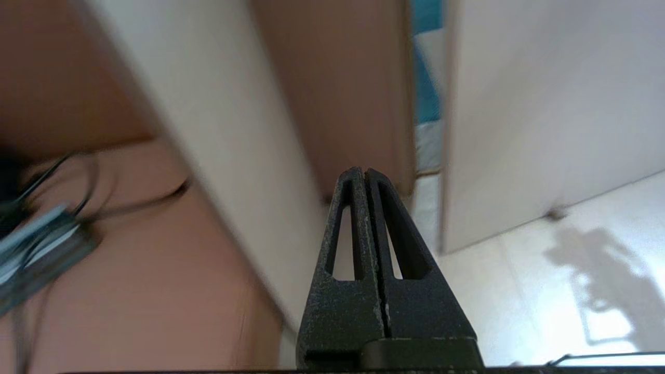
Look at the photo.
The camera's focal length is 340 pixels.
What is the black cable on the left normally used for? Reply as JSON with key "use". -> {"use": "carrying power or data"}
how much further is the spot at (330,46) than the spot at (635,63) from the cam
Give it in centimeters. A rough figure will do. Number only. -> 20
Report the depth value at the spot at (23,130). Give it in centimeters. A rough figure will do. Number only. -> 73
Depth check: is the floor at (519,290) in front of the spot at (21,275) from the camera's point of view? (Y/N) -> N
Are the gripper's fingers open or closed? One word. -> Closed
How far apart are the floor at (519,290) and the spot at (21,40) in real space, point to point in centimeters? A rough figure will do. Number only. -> 115
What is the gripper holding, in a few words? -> Nothing
